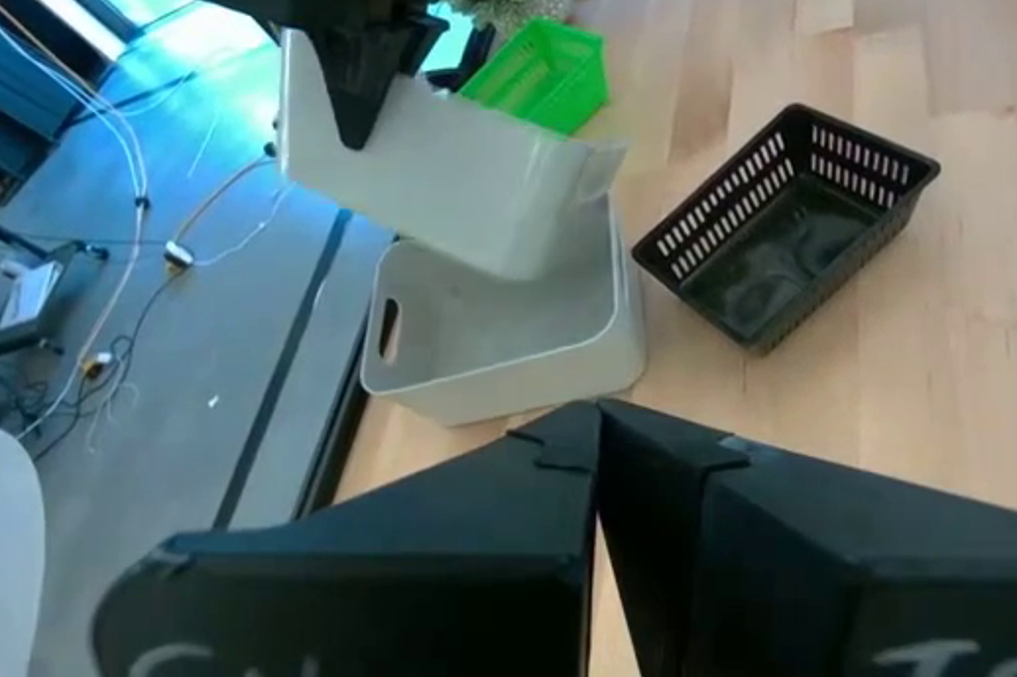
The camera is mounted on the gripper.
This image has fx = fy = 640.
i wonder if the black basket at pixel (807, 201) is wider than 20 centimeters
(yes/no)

No

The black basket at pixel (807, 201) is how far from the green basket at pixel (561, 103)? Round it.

23 centimeters

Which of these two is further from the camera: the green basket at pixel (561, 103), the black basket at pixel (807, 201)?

The green basket

